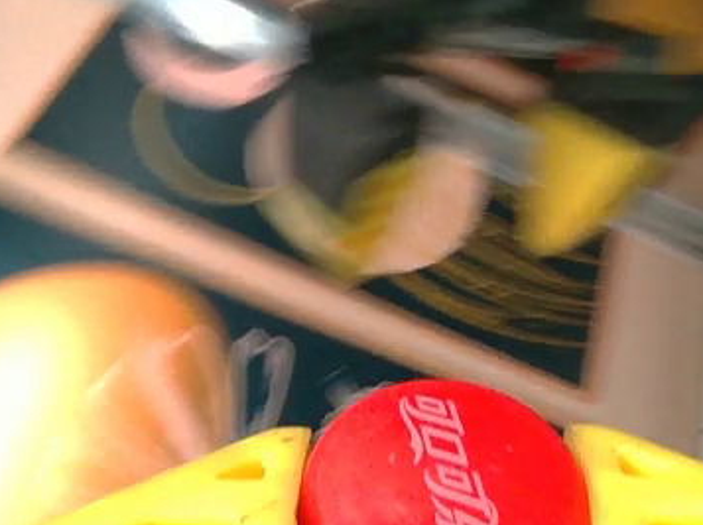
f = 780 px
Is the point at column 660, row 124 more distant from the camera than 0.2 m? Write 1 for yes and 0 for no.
1
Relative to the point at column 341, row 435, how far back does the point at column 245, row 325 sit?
0.660 m behind.
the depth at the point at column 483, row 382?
0.767 m or so.
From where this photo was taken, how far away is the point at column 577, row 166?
Approximately 0.295 m.
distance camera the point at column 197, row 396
Approximately 0.703 m.
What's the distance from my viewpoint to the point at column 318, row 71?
Around 0.231 m.
